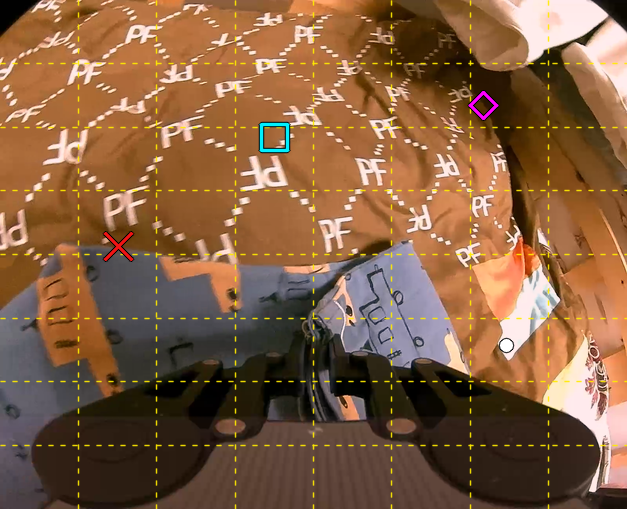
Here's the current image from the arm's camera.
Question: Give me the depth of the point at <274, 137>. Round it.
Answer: 21 centimeters from the camera.

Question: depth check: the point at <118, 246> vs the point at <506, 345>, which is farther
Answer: The point at <506, 345>, I'd say.

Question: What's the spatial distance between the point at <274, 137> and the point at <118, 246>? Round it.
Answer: 14 centimeters or so.

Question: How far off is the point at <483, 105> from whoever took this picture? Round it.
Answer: About 28 centimeters.

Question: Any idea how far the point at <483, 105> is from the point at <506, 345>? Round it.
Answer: About 30 centimeters.

